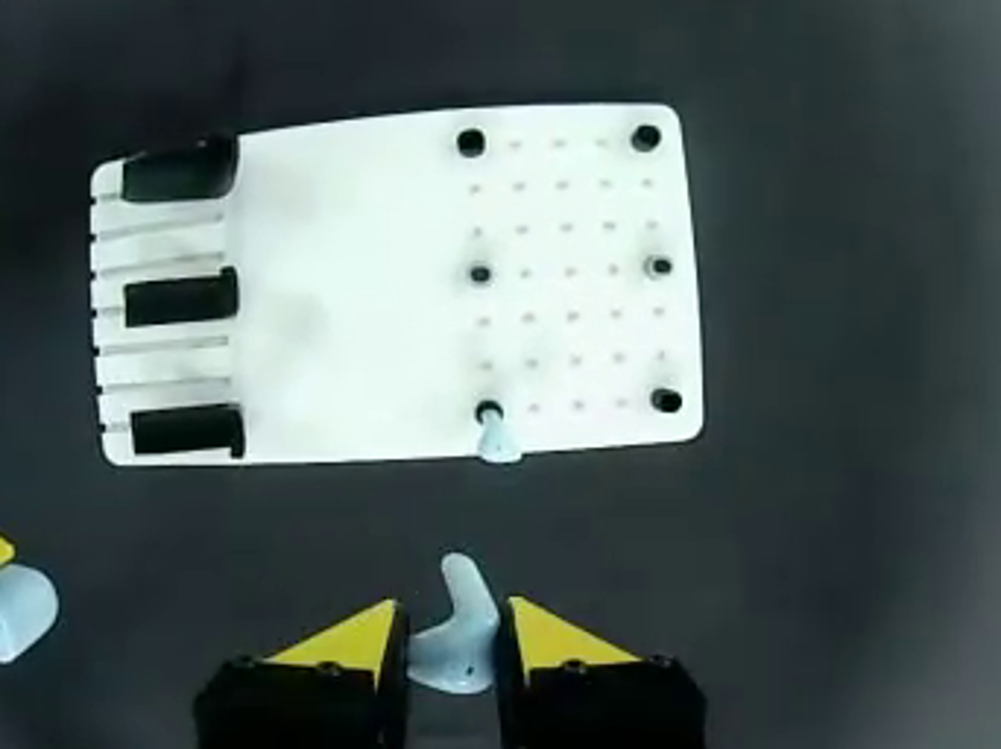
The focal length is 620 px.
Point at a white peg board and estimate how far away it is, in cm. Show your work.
Pixel: (364, 352)
Opposite edges: (385, 117), (403, 459)
Apparent size = sqrt((403 - 385)^2 + (459 - 117)^2) = 342 px
True size: about 15.8 cm
Distance = focal length * true size / apparent size = 620 * 15.8 / 342 = 28.6 cm
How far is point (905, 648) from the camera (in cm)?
29.0
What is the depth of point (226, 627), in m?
0.295
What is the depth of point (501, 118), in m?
0.264
